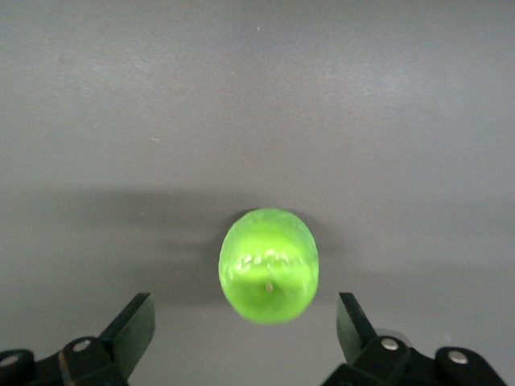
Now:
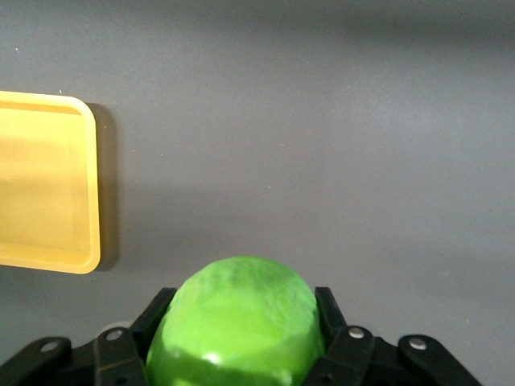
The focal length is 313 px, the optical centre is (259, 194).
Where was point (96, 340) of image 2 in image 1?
on the gripper
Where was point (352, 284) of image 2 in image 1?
[298, 363]
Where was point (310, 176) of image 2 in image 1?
[208, 188]
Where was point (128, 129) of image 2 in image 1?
out of view
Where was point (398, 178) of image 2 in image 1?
[359, 182]
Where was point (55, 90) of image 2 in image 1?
out of view
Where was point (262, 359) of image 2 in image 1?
moved
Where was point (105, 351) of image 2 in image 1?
on the gripper
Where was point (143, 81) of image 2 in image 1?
out of view
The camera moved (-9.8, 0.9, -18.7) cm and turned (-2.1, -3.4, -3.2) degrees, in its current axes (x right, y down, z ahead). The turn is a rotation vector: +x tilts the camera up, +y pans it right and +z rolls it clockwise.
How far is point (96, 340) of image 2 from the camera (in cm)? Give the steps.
Same point in image 1: it moves with the camera, so can't triangulate
Estimated depth: about 10.6 cm
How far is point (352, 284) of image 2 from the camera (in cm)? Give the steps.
Same point in image 1: (298, 363)
Lens distortion: small
Without the rotation = (298, 363) rotated by (2.1, 3.4, 3.2) degrees = (307, 352)
Shift in y = 352 - 284 = 68 px
Pixels from centre = 352 - 194 = 158 px
Depth = (focal length * move down - pixels from centre * move ahead) / shift = (313 * 0.9 - 158 * (-18.7)) / 68 = (281.7 - (-2954.6)) / 68 = 3236.3 / 68 = 47.6 cm
